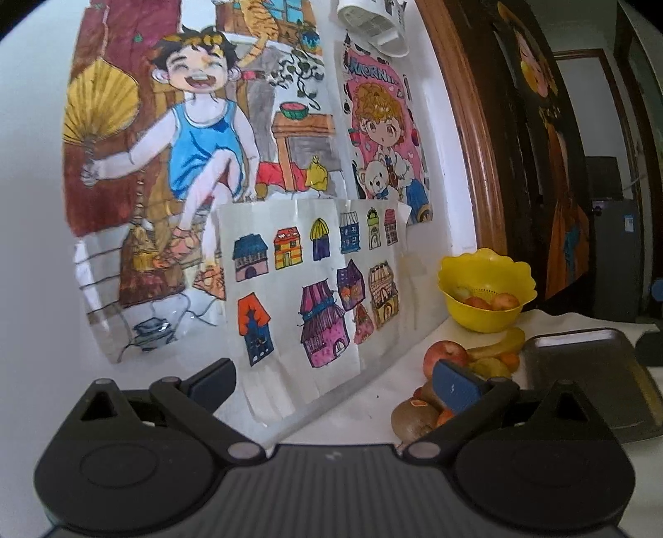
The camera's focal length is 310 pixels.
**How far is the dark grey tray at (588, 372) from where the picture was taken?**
33.9 cm

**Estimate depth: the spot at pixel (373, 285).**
48.9 cm

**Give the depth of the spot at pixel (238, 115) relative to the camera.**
31.2 cm

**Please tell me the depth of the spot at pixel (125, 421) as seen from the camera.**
6.0 cm

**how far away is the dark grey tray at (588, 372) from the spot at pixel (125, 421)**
53.4 cm

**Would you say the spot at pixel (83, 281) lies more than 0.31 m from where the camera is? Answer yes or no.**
No

